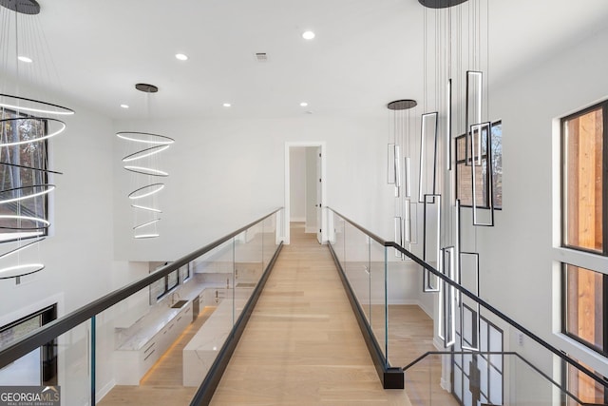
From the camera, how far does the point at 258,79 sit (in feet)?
17.1

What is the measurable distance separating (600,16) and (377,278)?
376cm

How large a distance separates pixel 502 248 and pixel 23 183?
8.56 m

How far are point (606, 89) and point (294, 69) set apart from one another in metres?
3.92

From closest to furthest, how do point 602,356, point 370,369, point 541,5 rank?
point 370,369, point 541,5, point 602,356

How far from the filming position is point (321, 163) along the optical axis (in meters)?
7.97

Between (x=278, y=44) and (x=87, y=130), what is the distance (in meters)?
5.56

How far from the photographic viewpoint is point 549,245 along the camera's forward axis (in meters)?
4.46

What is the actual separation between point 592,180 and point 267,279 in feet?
15.6

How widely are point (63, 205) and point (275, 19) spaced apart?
229 inches

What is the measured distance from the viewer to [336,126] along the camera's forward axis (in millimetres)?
7887

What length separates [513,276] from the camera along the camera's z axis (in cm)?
524

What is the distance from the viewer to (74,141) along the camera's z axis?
261 inches

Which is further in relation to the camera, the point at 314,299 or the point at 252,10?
the point at 314,299

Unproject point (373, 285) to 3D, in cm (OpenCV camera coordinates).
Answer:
(69, 82, 306)

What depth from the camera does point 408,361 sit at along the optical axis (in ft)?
22.1

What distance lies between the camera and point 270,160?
7.96 m

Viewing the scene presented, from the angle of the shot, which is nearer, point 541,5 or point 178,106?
point 541,5

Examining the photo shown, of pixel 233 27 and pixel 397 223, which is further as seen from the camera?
pixel 397 223

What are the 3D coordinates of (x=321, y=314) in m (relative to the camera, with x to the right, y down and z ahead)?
(0.22, 1.38, 3.83)

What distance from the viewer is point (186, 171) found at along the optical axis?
8031 mm

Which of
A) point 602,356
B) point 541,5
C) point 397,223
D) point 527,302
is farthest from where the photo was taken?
point 397,223

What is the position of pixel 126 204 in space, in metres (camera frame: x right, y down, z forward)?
(-4.61, 0.05, 8.00)
